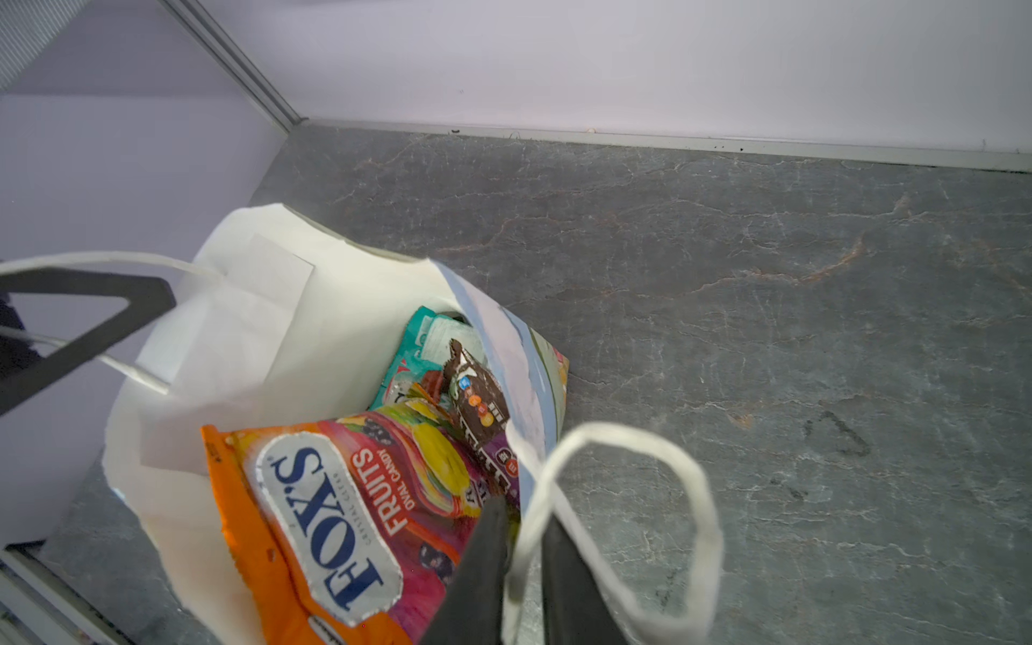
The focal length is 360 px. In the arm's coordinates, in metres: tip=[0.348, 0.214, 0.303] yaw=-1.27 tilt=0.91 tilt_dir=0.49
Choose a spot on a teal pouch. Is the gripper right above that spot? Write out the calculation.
Teal pouch: at (430, 341)
Spot straight below the gripper: (521, 519)
Gap right in the picture ≈ -0.096 m
Gap up in the picture ≈ 0.098 m
Picture right, in the arm's axes = (cos(yaw), sin(yaw)) = (cos(-1.27), sin(-1.27)) = (0.296, -0.955)
Picture up, in the arm's axes = (-sin(yaw), cos(yaw)) = (0.955, 0.296)
Move = gap right × picture right + gap up × picture up = -0.096 × (0.296, -0.955) + 0.098 × (0.955, 0.296) = (0.065, 0.121) m
Goal = tip + move = (0.348, 0.214) + (0.065, 0.121) = (0.413, 0.335) m
Distance to move = √(0.065² + 0.121²) = 0.137 m
Lined up (within 0.02 m)? 0.137 ≥ 0.02, so no
